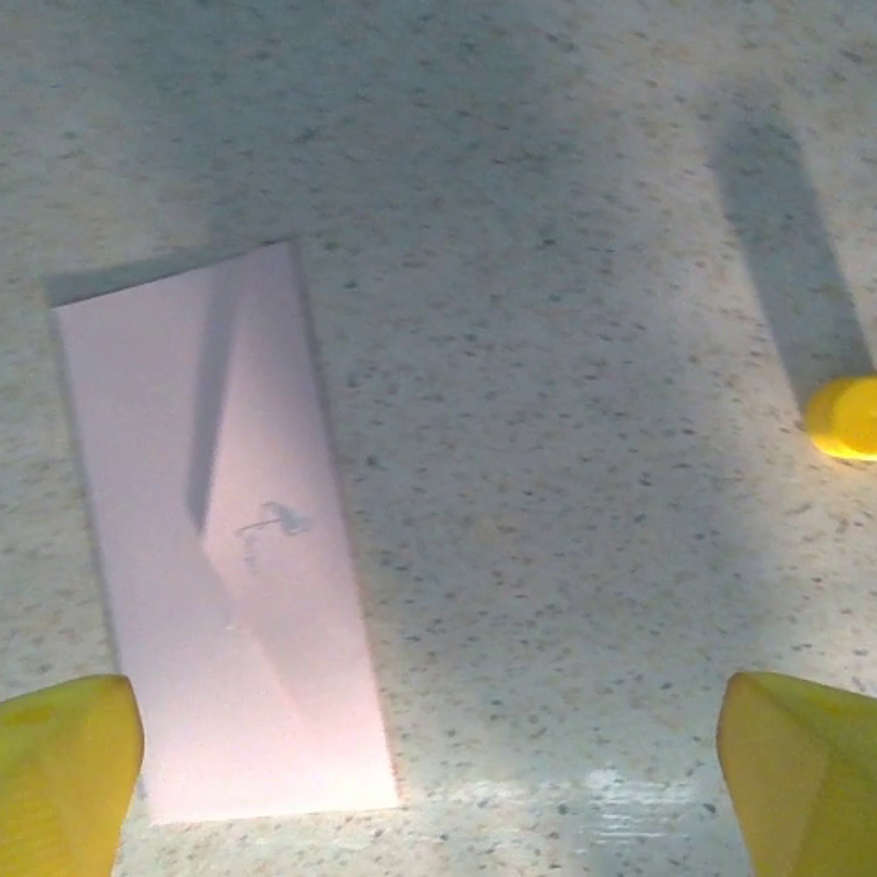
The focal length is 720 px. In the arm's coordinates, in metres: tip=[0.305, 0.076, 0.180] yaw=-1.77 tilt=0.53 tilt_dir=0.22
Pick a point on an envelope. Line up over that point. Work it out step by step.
Envelope: pixel (198, 410)
Spot straight below the gripper: (535, 551)
Error right in the picture: about -0.133 m
Error up in the picture: about 0.054 m
Picture right, in the arm's axes = (cos(yaw), sin(yaw)) = (cos(-1.77), sin(-1.77)) = (-0.198, -0.980)
Picture up, in the arm's axes = (-sin(yaw), cos(yaw)) = (0.980, -0.198)
Move = error right * picture right + error up * picture up = -0.133 * (-0.198, -0.980) + 0.054 * (0.980, -0.198) = (0.079, 0.120) m
Target = tip + move = (0.305, 0.076) + (0.079, 0.120) = (0.384, 0.196) m
Distance to move = sqrt(0.079^2 + 0.120^2) = 0.144 m
Already lined up (within 0.02 m)? 0.144 >= 0.02, so no
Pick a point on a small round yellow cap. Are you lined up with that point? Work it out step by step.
Small round yellow cap: pixel (859, 419)
Spot straight below the gripper: (535, 551)
Error right in the picture: about 0.098 m
Error up in the picture: about 0.044 m
Picture right, in the arm's axes = (cos(yaw), sin(yaw)) = (cos(-1.77), sin(-1.77)) = (-0.198, -0.980)
Picture up, in the arm's axes = (-sin(yaw), cos(yaw)) = (0.980, -0.198)
Move = error right * picture right + error up * picture up = 0.098 * (-0.198, -0.980) + 0.044 * (0.980, -0.198) = (0.024, -0.105) m
Target = tip + move = (0.305, 0.076) + (0.024, -0.105) = (0.329, -0.029) m
Distance to move = sqrt(0.024^2 + (-0.105)^2) = 0.108 m
Lined up (within 0.02 m)? 0.108 >= 0.02, so no
